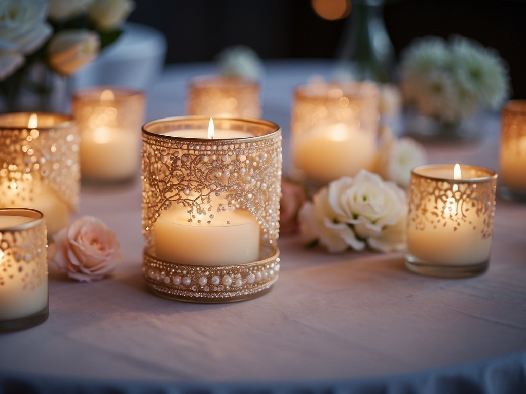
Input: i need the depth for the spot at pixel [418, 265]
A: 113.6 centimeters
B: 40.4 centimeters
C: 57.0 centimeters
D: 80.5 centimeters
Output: D
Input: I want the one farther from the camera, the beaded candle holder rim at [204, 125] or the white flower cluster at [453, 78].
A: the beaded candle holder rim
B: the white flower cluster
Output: B
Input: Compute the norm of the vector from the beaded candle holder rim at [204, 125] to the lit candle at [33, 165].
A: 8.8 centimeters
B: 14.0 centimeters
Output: B
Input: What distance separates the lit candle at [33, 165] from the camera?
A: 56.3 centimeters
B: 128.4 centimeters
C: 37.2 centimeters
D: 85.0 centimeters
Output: D
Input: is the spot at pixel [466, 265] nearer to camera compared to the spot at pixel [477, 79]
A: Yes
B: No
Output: A
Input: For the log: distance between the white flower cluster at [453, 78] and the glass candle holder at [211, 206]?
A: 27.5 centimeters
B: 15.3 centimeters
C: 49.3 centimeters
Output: C
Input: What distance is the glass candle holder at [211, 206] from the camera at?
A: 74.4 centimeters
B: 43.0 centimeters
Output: A
